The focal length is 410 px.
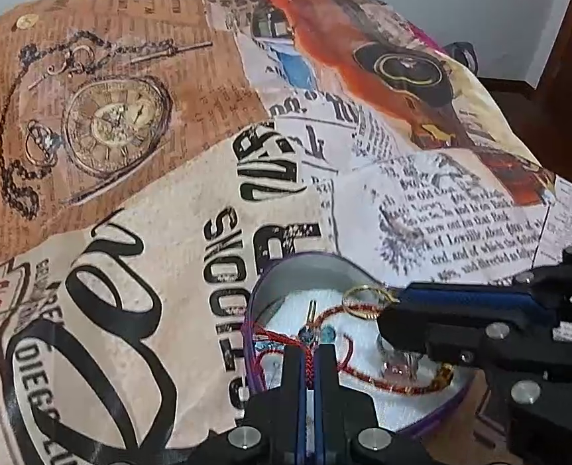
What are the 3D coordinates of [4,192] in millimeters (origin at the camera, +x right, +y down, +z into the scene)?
(-301, -46, 358)

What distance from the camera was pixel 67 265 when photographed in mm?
278

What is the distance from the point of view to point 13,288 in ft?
0.857

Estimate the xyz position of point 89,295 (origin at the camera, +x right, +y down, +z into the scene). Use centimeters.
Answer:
(-10.5, 3.2, 19.8)

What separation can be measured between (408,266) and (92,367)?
176 millimetres

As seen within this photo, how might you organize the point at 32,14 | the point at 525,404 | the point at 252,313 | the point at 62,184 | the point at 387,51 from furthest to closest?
the point at 387,51, the point at 32,14, the point at 62,184, the point at 252,313, the point at 525,404

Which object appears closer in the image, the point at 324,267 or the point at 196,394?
the point at 196,394

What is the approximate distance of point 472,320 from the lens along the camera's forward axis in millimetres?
112

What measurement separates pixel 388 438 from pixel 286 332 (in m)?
0.092

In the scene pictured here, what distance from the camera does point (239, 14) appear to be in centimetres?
61.9

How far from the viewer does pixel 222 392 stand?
6.58 inches

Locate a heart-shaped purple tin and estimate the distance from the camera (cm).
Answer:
[305, 269], 18.6 cm

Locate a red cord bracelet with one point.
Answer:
(364, 375)

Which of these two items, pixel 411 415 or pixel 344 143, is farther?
pixel 344 143

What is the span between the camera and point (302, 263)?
186mm

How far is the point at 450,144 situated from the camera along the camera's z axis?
0.489 meters

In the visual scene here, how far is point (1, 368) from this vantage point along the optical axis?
0.495 ft

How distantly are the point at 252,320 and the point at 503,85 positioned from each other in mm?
2187

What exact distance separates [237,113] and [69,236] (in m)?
0.193
